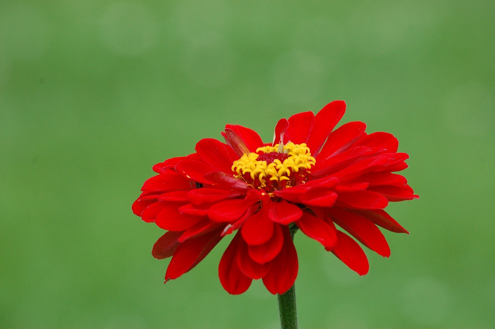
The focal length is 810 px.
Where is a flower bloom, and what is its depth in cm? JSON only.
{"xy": [277, 198], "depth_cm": 22.9}
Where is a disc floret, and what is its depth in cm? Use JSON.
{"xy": [275, 166], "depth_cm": 23.6}
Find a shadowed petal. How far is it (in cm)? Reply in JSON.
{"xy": [282, 267], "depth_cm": 20.5}
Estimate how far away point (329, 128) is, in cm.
25.4
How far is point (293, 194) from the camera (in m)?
0.214
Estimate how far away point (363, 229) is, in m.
0.216
